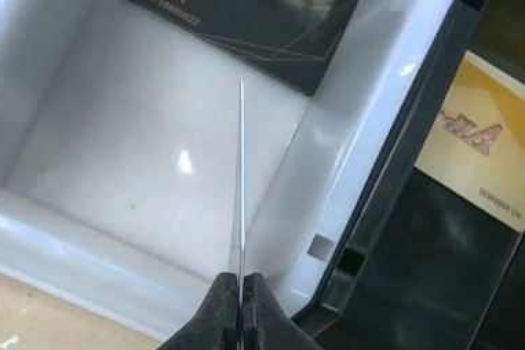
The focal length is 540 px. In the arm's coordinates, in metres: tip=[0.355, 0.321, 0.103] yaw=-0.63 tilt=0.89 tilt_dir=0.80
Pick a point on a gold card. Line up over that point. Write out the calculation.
Gold card: at (498, 141)
Going straight down, the gripper lands at: (209, 262)
Gap right in the image: about 0.135 m
Gap up in the image: about 0.054 m
Image right, in the arm's axes = (cos(yaw), sin(yaw)) = (cos(-0.63), sin(-0.63)) = (0.808, -0.589)
Image up, in the arm's axes = (-sin(yaw), cos(yaw)) = (0.589, 0.808)
Move = gap right * image right + gap up * image up = 0.135 * (0.808, -0.589) + 0.054 * (0.589, 0.808) = (0.141, -0.036) m
New position = tip + move = (0.355, 0.321) + (0.141, -0.036) = (0.496, 0.285) m
Distance to move = sqrt(0.141^2 + (-0.036)^2) = 0.146 m
Lined up to begin with (within 0.02 m)? 0.146 >= 0.02, so no
